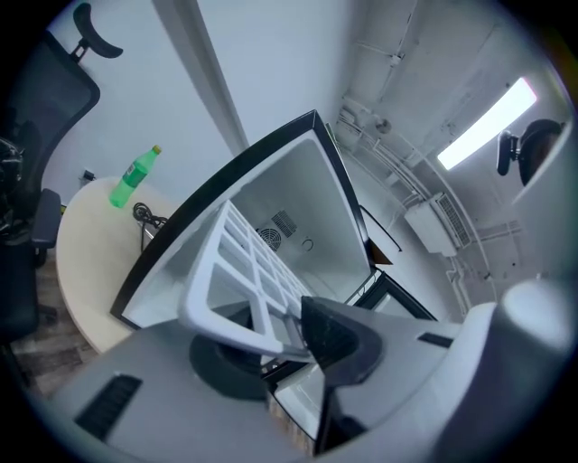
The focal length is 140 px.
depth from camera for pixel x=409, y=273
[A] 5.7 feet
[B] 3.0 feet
A
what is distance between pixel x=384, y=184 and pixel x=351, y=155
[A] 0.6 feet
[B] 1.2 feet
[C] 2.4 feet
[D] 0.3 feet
C
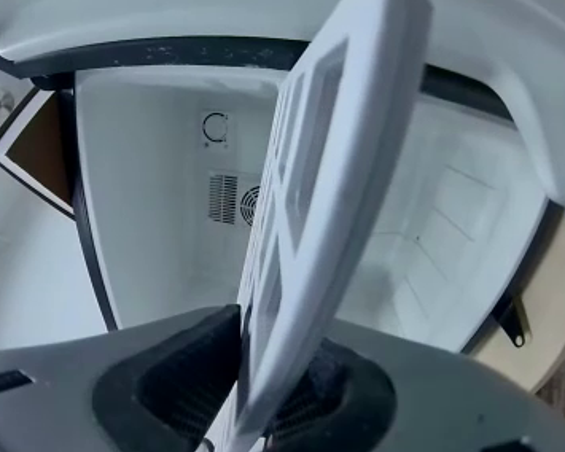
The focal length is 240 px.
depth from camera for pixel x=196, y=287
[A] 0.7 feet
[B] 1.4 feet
B
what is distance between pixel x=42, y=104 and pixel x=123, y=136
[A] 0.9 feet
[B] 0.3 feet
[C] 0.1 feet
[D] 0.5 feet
B
